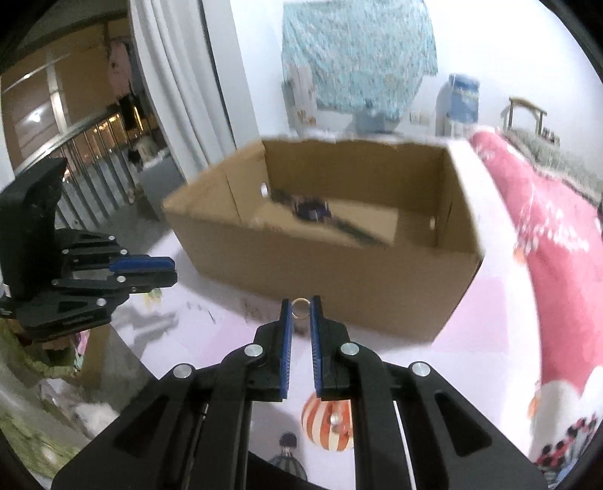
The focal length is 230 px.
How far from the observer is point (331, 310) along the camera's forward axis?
20.3 cm

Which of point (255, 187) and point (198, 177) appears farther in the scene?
point (255, 187)

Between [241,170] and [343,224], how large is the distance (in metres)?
0.173

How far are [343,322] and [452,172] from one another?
7.54 inches

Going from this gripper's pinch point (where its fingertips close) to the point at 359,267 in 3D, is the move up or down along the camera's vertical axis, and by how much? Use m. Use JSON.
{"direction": "up", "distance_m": 0.024}

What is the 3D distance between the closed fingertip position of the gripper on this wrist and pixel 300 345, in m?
0.093

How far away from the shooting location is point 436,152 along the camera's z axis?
247 mm

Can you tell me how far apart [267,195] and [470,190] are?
0.379m

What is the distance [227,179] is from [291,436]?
12.48 inches

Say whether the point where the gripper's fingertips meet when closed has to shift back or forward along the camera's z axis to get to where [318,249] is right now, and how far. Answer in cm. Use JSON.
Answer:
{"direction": "forward", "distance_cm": 2.2}

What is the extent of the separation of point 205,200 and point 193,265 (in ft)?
0.322

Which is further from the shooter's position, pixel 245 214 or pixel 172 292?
pixel 245 214

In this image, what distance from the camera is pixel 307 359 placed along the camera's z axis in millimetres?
193

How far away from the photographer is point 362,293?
165 millimetres

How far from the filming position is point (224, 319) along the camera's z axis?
23.9 centimetres

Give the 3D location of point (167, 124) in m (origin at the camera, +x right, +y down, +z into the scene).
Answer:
(-0.823, -0.781, 1.130)

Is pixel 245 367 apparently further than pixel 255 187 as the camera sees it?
No

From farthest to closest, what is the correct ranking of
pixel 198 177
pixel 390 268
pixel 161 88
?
pixel 161 88
pixel 198 177
pixel 390 268

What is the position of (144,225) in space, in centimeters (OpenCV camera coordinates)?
(-117.5, -17.9, 147.5)

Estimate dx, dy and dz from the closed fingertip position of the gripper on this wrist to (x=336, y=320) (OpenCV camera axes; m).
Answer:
(0.035, 0.032, 0.084)

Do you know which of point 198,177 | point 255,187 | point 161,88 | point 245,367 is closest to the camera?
point 245,367

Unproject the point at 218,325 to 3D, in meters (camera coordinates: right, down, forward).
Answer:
(-0.088, 0.084, 0.234)

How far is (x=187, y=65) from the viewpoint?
1.059 m

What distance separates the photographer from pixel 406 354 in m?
0.176

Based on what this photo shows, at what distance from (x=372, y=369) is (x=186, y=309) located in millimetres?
253

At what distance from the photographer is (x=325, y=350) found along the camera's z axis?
0.080m

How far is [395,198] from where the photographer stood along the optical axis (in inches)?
12.69
